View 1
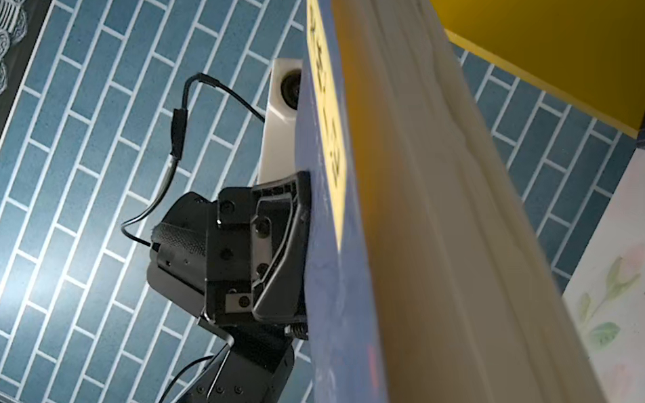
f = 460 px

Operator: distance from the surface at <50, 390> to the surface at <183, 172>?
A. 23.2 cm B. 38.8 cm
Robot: B
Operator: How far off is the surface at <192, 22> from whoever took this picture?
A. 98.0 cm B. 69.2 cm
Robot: B
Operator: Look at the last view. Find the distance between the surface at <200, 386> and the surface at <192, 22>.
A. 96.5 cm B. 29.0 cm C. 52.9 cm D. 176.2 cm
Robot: C
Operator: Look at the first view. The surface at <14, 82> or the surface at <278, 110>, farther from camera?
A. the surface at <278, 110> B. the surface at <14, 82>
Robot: B
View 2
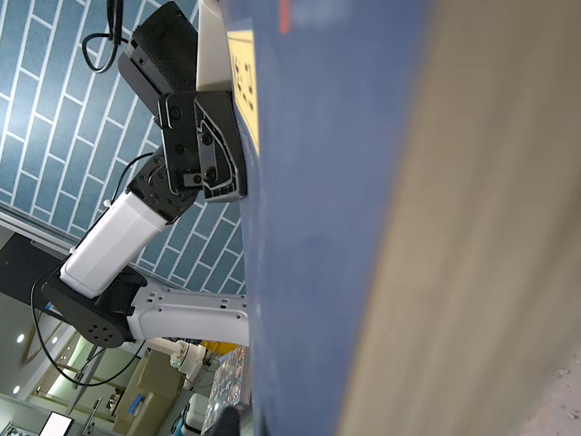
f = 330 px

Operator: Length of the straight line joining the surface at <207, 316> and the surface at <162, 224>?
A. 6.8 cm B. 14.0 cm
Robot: B
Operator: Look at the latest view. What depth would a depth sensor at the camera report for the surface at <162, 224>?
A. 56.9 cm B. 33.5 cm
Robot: B
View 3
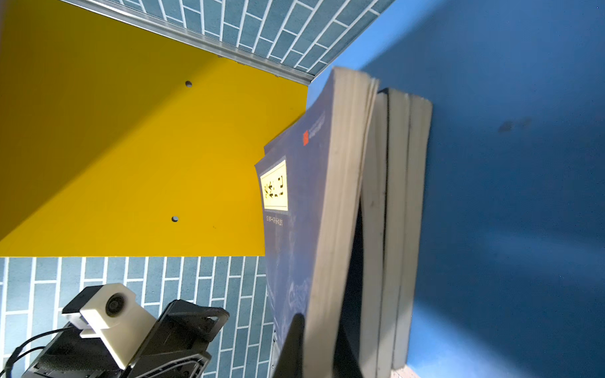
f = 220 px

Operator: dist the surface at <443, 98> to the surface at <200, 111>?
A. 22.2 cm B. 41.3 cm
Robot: A
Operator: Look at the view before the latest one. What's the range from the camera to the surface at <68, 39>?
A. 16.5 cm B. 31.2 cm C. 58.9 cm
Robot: C
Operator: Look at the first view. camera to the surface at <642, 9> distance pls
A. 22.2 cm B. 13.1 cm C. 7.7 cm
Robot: A
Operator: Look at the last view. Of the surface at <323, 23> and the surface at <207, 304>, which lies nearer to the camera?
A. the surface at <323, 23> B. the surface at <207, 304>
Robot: A
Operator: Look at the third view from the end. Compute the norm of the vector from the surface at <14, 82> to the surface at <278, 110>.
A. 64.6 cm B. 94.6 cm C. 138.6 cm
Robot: A
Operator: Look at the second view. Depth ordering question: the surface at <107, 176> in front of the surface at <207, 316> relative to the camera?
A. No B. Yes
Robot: A
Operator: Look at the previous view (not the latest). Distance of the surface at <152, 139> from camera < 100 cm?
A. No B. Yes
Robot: B
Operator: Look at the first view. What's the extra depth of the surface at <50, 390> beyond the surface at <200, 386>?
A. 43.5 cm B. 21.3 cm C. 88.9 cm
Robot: A
